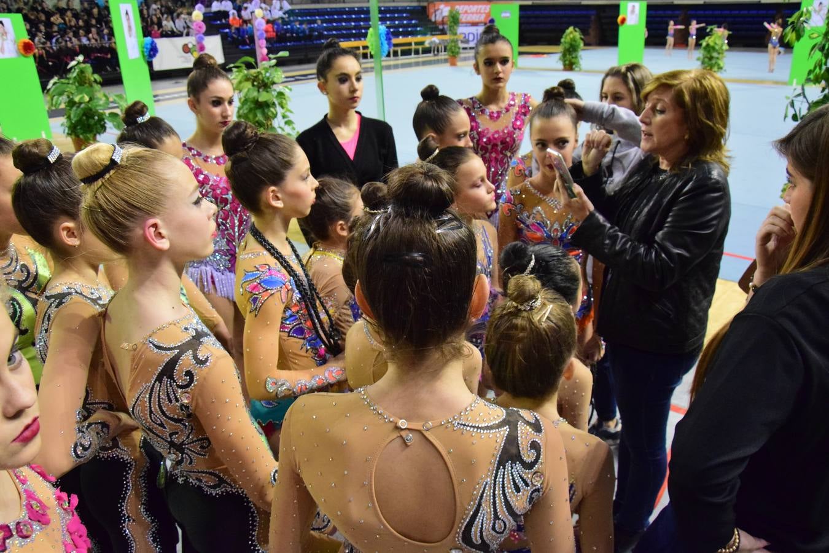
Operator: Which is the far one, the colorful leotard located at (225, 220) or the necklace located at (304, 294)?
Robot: The colorful leotard
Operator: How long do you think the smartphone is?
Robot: 0.14 metres
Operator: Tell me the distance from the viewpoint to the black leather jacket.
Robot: 1.81 metres
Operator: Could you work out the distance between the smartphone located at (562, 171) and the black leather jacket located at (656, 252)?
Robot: 0.31 metres
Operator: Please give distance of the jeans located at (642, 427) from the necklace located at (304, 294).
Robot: 0.97 metres
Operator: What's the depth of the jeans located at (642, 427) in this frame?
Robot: 1.98 metres
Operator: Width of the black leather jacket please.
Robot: 0.48 metres
